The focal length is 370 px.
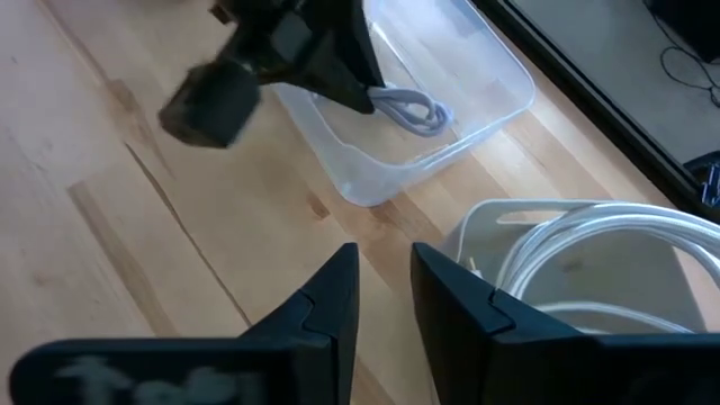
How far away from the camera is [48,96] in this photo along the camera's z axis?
253mm

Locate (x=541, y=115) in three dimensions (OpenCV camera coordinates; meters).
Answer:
(0.177, -0.081, 0.350)

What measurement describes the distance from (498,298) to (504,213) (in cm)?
15.6

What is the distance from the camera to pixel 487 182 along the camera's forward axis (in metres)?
0.306

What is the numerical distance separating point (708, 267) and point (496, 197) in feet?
0.446

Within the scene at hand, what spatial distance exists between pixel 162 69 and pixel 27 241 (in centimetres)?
14.8

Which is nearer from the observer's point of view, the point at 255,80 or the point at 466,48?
the point at 255,80

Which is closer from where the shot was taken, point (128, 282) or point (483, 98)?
point (128, 282)

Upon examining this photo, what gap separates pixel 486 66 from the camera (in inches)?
14.12

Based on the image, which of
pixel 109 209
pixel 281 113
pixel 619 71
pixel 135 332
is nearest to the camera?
pixel 135 332

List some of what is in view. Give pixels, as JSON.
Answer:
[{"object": "clear bin", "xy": [455, 104]}]

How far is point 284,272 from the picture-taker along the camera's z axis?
24.2 centimetres

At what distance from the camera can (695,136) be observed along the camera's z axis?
1.752 metres

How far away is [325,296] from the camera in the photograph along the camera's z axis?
0.237 feet

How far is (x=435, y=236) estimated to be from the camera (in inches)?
10.89

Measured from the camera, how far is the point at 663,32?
203.0 cm

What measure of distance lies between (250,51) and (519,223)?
0.177 metres

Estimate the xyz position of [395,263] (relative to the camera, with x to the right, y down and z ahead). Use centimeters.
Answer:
(2.7, 4.6, 26.1)
